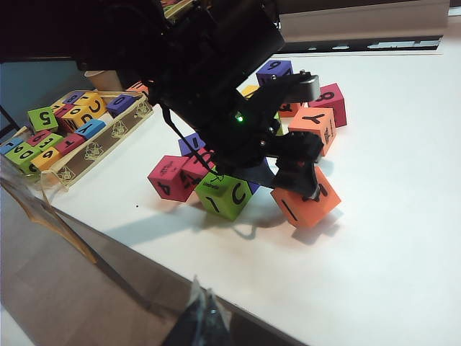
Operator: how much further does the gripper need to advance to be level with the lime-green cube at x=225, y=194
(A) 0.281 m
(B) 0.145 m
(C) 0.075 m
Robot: (A) 0.281 m
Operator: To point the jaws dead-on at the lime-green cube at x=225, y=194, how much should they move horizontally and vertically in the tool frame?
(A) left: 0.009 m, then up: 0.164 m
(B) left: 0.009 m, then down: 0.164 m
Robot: (B) left: 0.009 m, then down: 0.164 m
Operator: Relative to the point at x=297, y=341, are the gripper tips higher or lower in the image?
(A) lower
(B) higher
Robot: (B) higher
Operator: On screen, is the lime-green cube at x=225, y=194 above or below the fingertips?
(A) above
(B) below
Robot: (A) above
